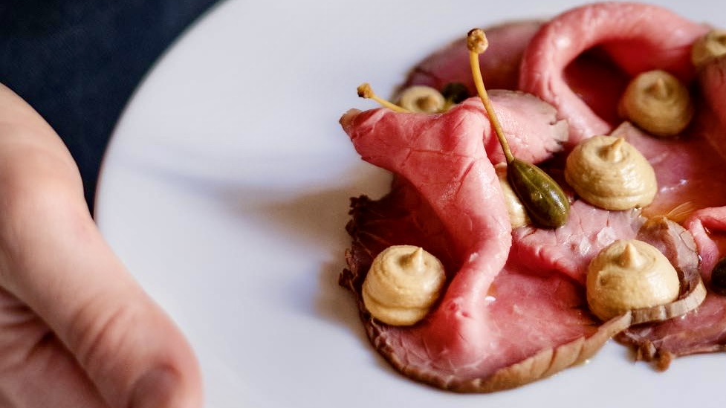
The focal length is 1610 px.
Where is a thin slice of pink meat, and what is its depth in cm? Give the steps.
Location: (469, 245)
Edge pixels: (414, 114), (516, 384)
Size in pixels = √((516 - 414)² + (384 - 114)²) = 289 px
Actual size ≈ 7.4 cm
Distance = focal length × actual size / size in pixels = 1610 × 7.4 / 289 = 41.2 cm
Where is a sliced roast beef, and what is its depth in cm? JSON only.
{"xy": [686, 215], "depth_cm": 43.2}
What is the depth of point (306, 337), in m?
0.399
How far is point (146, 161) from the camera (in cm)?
43.6
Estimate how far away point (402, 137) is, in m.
0.420
